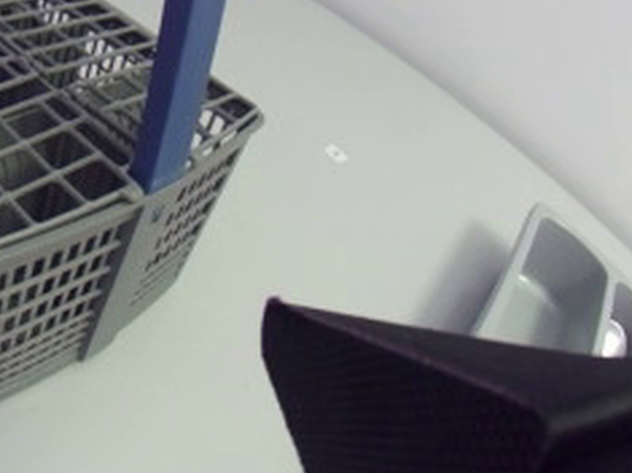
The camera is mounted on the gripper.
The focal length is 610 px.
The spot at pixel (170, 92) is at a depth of 6.8 inches.
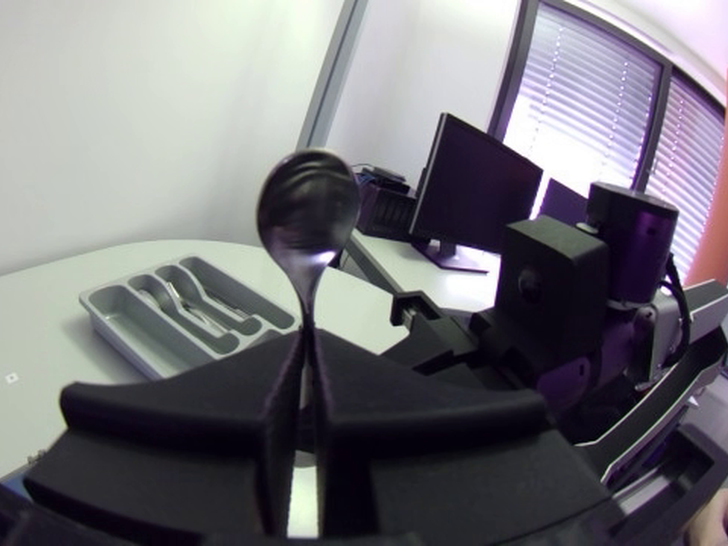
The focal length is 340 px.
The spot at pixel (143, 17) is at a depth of 16.9 inches.
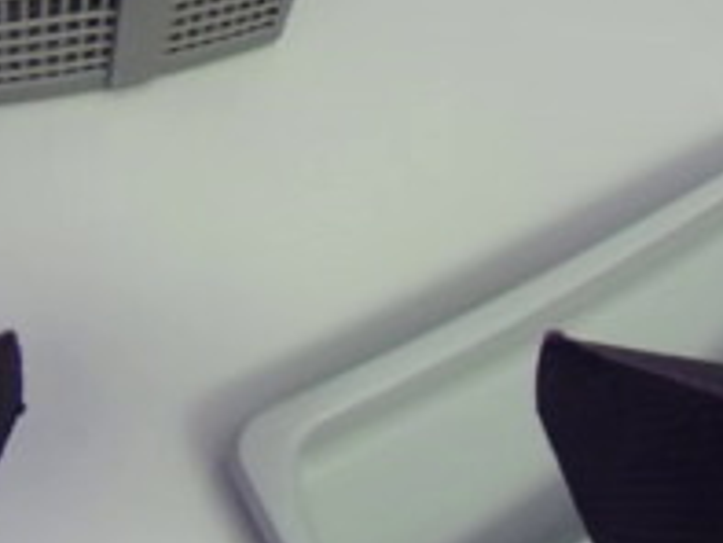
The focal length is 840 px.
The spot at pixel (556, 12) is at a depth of 16.5 inches.
